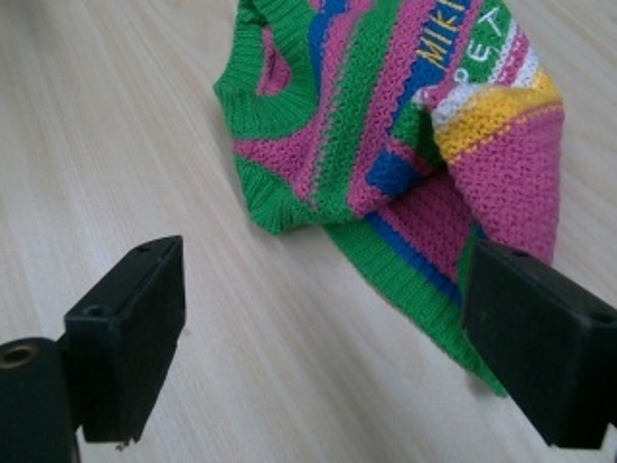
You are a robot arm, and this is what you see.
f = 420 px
Tell me if the spot at pixel (182, 375) is beyond 30 cm from the camera.
a) Yes
b) No
-> b
Could you estimate how far the green hem near (396, 269) is from the camera?
a) 11.0 cm
b) 17.7 cm
-> b
From the camera, how far is the spot at pixel (349, 151)?
a) 16.7 cm
b) 6.8 cm
c) 4.3 cm
d) 10.6 cm
-> a
What's the camera's distance to the spot at pixel (83, 249)?
a) 4.1 cm
b) 41.1 cm
c) 19.1 cm
d) 8.8 cm
-> c
i need the depth for the spot at pixel (301, 290)
a) 17.8 cm
b) 12.3 cm
-> a
Which of the spot at pixel (268, 390) or the spot at pixel (89, 236) is the shorter distance from the camera?
a) the spot at pixel (89, 236)
b) the spot at pixel (268, 390)
-> b
